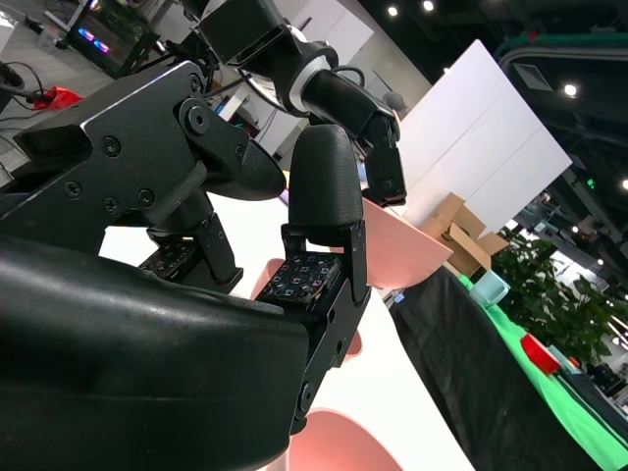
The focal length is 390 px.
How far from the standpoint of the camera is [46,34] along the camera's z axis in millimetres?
2422

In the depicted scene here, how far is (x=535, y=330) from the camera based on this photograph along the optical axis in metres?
3.674

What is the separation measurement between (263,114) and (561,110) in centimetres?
351.3

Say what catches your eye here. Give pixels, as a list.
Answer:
- lifted bowl (412, 259)

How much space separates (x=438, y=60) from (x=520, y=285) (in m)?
2.910

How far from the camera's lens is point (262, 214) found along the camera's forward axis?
2.246ft

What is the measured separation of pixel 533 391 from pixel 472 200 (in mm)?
1742

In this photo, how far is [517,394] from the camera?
2.791 feet

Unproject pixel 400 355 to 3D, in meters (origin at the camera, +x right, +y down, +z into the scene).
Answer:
(0.143, 0.201, 0.657)

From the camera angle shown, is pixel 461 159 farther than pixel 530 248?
No

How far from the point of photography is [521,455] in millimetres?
784

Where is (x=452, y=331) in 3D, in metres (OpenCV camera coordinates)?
(0.369, 0.254, 1.050)

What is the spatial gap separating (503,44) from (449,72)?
255.9 cm

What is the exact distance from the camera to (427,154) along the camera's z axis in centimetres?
227.7

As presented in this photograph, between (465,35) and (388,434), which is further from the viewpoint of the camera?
(465,35)

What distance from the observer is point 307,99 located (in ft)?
1.056

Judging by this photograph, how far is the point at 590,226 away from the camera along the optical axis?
4976mm

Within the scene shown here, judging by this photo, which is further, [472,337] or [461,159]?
[461,159]
